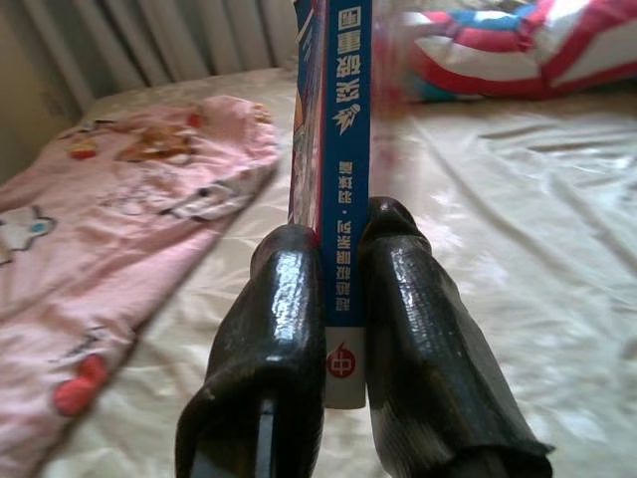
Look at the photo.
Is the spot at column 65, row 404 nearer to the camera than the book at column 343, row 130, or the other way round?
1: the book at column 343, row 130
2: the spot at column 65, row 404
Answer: 1
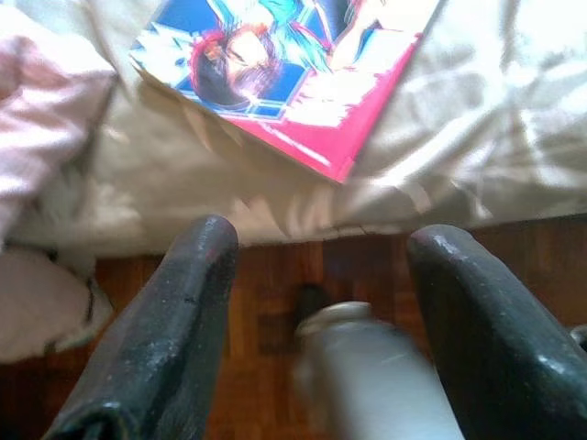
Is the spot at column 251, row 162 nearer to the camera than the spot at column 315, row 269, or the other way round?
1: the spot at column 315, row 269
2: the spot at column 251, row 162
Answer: 2
